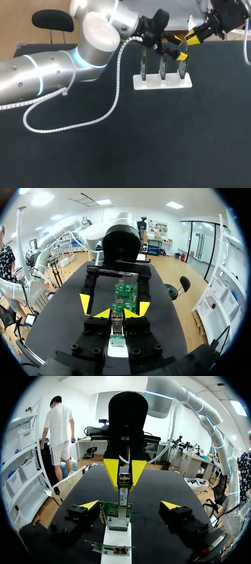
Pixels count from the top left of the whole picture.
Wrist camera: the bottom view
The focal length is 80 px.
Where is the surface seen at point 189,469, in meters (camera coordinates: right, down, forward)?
(1.378, -0.047, 1.526)

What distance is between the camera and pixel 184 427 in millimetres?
2188

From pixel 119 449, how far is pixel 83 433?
3105 millimetres

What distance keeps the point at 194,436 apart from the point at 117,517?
11.591 ft

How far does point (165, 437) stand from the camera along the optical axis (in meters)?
2.579

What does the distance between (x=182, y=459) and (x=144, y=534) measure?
79.56 inches

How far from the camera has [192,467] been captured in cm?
149.3

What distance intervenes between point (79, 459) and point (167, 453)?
2.982 meters

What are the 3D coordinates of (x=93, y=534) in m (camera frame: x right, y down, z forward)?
(-0.113, 0.193, 0.183)

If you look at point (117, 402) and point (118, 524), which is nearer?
point (117, 402)

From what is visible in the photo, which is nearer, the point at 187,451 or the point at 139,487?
the point at 139,487

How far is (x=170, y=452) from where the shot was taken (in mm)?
2369

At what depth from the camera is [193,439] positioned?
89.08 inches

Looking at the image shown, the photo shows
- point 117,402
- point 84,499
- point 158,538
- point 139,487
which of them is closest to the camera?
point 117,402

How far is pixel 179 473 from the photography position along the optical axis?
57.9 centimetres

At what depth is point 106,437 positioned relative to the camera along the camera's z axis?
143 millimetres

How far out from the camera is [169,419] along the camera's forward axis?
2256 mm
